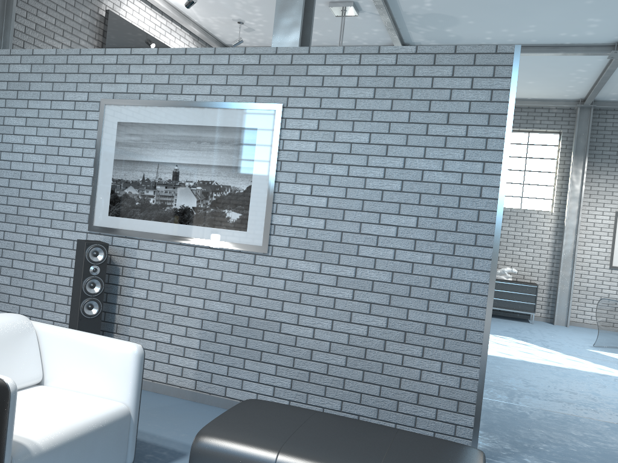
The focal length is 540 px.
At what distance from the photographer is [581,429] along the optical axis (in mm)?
4030

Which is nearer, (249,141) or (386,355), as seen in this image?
(386,355)

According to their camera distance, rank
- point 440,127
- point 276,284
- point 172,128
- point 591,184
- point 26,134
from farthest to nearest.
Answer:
point 591,184 → point 26,134 → point 172,128 → point 276,284 → point 440,127

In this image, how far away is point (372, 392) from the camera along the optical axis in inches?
133

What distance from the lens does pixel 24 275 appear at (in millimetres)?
4286

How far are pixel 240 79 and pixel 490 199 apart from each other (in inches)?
73.0

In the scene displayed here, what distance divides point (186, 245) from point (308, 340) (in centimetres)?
111

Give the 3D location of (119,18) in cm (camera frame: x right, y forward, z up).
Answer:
(-219, 620, 247)

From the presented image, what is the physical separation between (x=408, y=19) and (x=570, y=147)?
472 cm

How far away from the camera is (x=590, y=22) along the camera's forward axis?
245 inches

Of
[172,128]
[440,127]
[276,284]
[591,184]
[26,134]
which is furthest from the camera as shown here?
[591,184]

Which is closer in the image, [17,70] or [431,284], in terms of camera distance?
[431,284]

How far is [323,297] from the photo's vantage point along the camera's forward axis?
349 cm

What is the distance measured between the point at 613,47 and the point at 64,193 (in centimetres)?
667

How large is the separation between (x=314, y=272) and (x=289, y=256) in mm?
197

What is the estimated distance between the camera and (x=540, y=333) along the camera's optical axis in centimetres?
841

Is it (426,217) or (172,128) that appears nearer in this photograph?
(426,217)

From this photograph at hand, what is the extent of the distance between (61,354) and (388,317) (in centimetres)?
187

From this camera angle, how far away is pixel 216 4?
6839 mm

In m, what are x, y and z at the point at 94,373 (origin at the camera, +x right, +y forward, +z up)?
(-1.06, 2.65, -0.70)

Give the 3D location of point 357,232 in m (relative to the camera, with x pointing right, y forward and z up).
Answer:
(0.31, 3.42, -0.01)

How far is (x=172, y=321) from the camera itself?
3.84 metres

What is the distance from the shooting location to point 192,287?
150 inches
